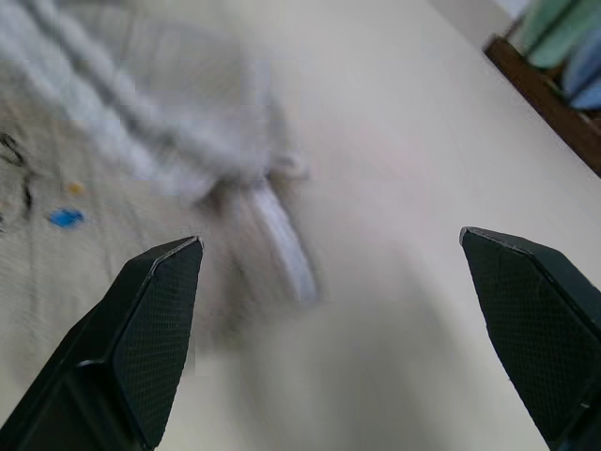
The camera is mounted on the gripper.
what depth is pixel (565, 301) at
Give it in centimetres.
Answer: 6.4 cm.
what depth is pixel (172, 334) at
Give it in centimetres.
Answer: 7.9 cm.
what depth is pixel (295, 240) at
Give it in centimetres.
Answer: 19.0 cm.
